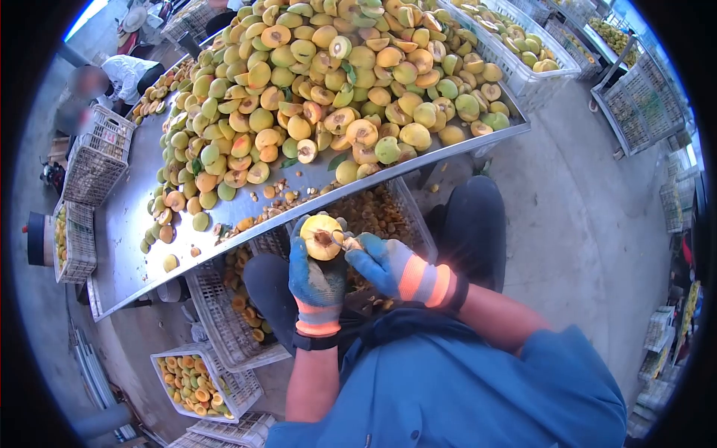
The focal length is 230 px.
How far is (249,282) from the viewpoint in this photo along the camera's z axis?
1.414ft

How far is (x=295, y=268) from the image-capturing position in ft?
1.06

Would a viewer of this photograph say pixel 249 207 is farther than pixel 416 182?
No

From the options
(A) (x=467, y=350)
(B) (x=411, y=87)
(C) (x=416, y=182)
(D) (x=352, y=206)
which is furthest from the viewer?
(C) (x=416, y=182)

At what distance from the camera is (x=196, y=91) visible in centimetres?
44.2

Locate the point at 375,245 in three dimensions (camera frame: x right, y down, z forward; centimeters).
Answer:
(2.1, 2.4, 34.0)

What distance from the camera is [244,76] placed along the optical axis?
15.99 inches

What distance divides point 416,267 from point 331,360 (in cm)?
21.1

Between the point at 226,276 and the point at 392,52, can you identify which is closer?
the point at 392,52

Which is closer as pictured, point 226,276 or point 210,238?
point 210,238

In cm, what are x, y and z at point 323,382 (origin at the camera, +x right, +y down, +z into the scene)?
(-6.2, 25.1, 31.5)

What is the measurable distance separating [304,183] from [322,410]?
1.576ft

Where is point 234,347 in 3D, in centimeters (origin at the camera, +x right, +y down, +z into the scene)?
(-50.5, 47.0, 72.4)

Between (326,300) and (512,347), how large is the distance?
32.5 cm

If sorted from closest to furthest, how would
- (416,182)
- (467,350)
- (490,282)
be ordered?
(467,350) < (490,282) < (416,182)

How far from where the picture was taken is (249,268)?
0.43 metres

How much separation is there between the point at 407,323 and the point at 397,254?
0.18 meters

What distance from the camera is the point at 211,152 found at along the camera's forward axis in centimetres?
47.2

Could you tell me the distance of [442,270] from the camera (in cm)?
33.4

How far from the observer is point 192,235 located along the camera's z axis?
55.5 cm

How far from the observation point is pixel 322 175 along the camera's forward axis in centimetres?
53.1

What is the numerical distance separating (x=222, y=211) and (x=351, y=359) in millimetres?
495

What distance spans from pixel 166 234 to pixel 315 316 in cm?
61.6
